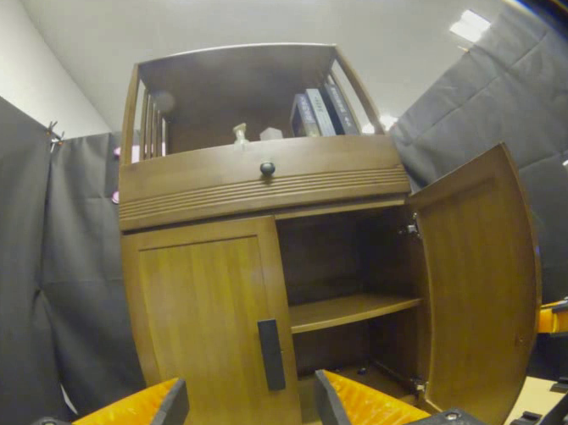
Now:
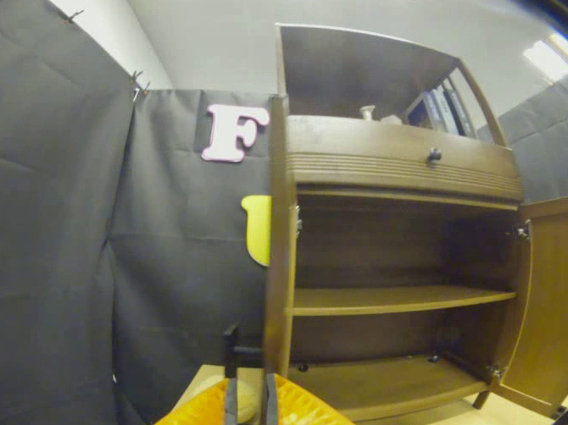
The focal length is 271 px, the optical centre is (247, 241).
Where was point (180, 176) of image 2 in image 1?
[95, 222]
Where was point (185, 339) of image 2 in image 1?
[122, 370]
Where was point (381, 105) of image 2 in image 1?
[266, 119]
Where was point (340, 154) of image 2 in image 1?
[165, 193]
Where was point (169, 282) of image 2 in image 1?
[98, 322]
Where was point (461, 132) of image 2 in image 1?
[338, 129]
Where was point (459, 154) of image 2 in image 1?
[309, 159]
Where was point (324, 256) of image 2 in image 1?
hidden
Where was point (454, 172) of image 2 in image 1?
[301, 181]
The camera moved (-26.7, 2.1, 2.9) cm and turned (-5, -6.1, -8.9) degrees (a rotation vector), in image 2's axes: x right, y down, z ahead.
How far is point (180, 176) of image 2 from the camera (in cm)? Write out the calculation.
Match in image 1: (95, 222)
Lens distortion: too large to triangulate
Depth ≈ 113.1 cm
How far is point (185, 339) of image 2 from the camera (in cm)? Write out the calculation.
Match in image 1: (122, 370)
Lens distortion: too large to triangulate
Depth ≈ 109.0 cm
